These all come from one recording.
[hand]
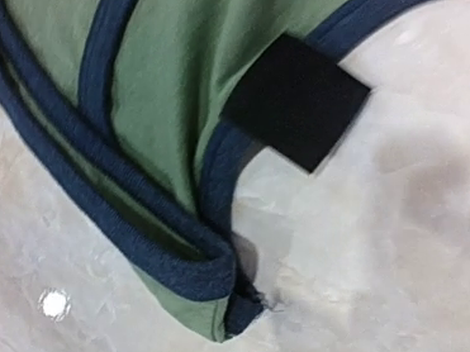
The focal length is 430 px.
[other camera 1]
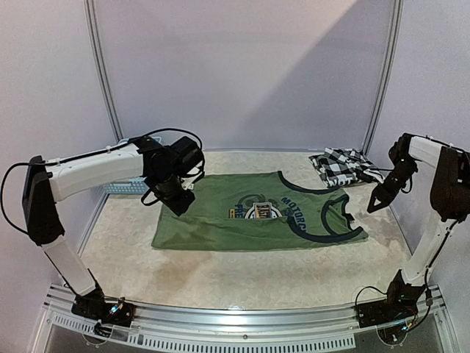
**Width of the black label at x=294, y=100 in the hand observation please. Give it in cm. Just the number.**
4.1

